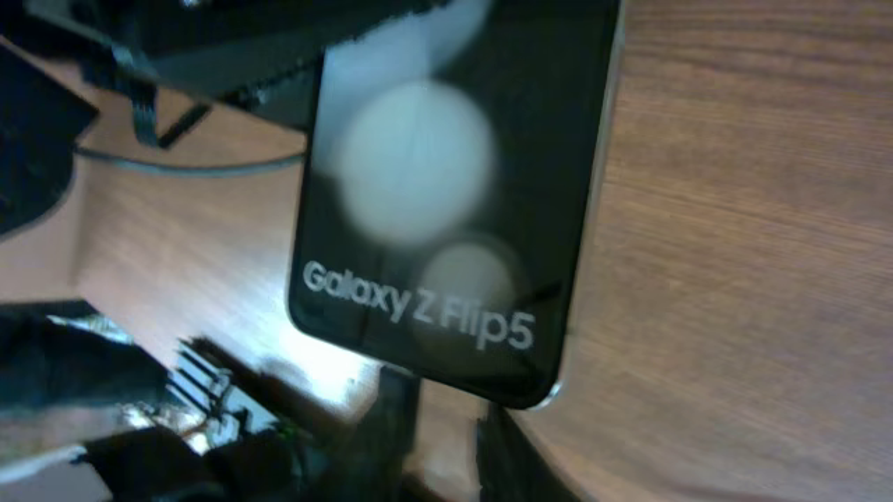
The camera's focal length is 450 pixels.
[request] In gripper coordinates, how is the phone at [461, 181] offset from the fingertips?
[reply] The fingertips need to go 0.2 inches to the right, 1.8 inches up and 0.7 inches forward.
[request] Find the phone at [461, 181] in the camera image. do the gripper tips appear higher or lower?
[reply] The gripper tips are lower in the camera image.
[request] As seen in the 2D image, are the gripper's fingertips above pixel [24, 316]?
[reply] No.
